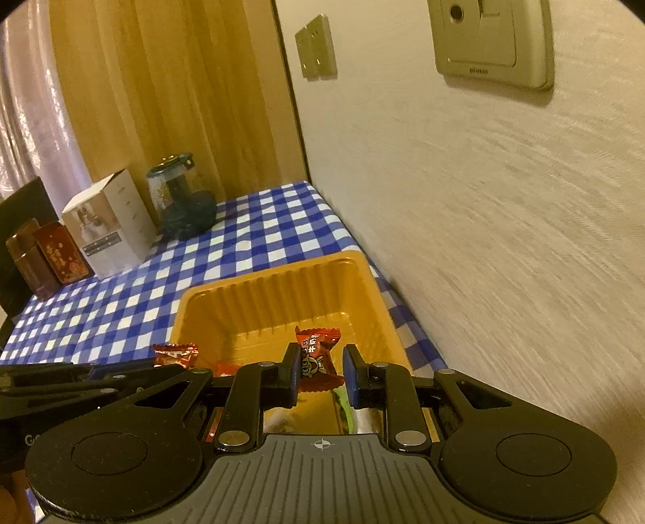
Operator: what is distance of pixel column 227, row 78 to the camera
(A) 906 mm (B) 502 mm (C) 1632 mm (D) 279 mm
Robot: B
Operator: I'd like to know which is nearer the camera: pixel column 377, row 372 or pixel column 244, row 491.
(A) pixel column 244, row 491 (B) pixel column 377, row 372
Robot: A
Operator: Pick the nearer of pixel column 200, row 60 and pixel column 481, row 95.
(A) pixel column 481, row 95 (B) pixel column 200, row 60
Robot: A
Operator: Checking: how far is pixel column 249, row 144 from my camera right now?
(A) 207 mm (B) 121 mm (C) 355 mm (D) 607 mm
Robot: D
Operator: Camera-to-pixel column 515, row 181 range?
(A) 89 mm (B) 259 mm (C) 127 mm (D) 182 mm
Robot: C
